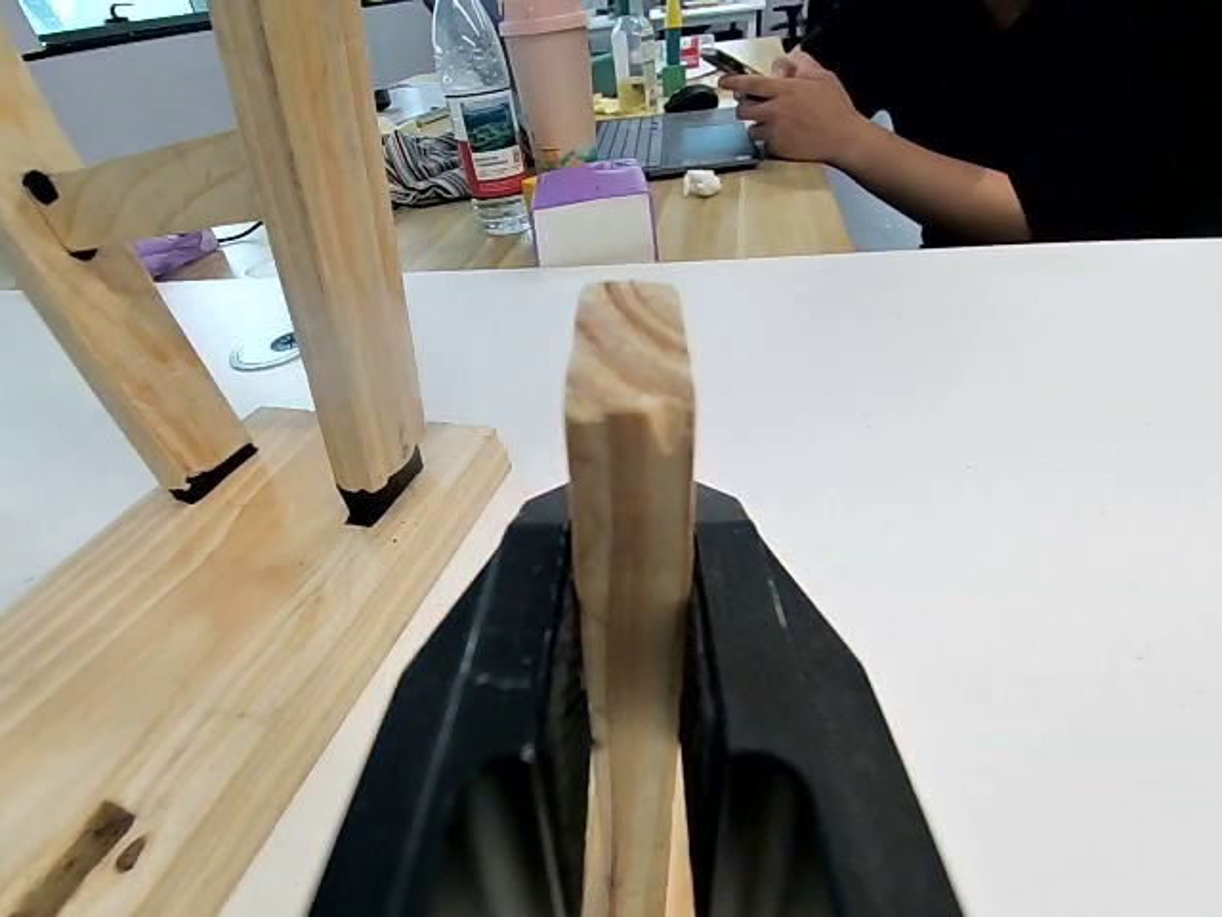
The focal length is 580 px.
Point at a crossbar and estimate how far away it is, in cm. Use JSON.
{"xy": [631, 383], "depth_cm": 6.1}
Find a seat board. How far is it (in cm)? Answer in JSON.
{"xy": [231, 612], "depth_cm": 19.9}
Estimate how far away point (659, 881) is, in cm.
9.9
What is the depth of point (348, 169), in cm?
17.1
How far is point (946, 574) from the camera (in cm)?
20.4
